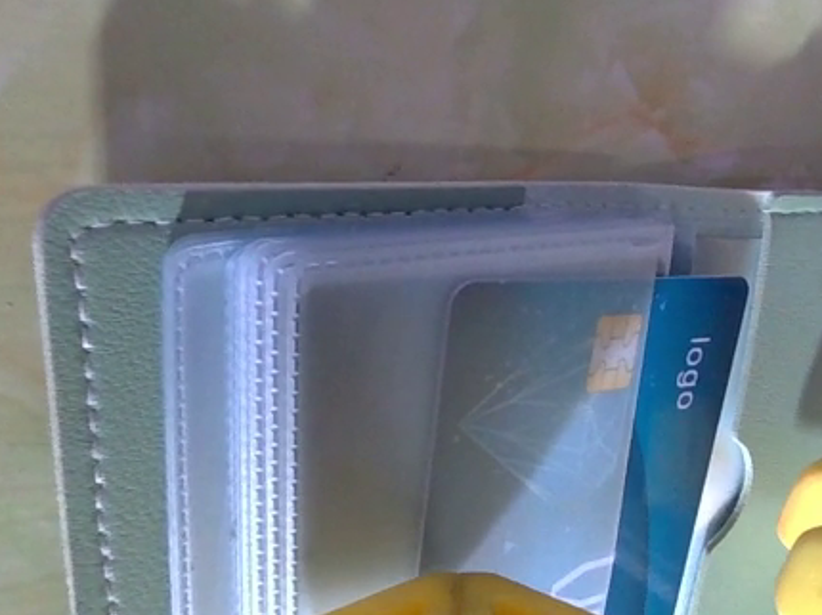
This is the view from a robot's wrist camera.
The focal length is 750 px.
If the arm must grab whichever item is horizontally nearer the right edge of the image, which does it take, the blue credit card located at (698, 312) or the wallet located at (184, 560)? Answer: The blue credit card.
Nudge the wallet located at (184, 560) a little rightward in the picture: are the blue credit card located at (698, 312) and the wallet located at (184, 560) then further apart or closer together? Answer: Closer together.
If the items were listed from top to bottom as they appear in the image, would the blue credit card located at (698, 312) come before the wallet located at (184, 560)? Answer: Yes.
